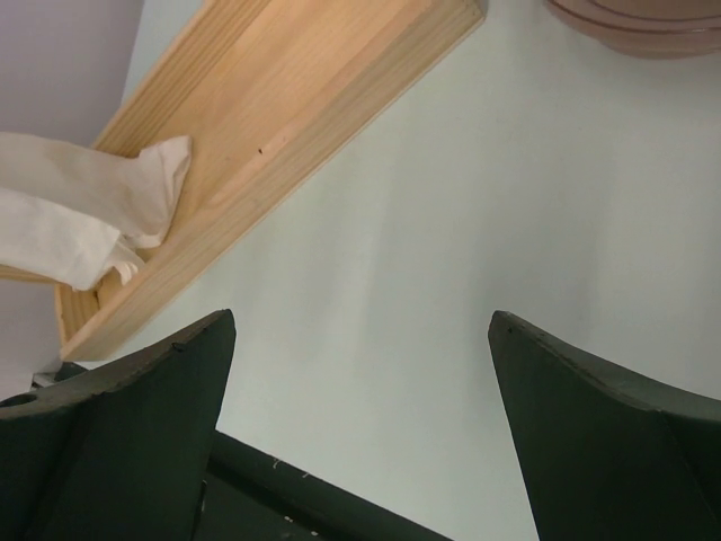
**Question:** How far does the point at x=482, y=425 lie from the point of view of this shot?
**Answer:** About 295 mm.

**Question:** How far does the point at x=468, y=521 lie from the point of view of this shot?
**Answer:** About 291 mm.

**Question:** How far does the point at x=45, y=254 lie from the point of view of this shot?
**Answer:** About 293 mm.

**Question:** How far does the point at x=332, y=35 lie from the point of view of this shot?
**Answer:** About 425 mm.

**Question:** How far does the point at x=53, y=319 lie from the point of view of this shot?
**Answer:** About 664 mm.

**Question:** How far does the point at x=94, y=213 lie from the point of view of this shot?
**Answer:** About 315 mm.

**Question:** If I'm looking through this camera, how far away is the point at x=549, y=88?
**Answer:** About 307 mm.

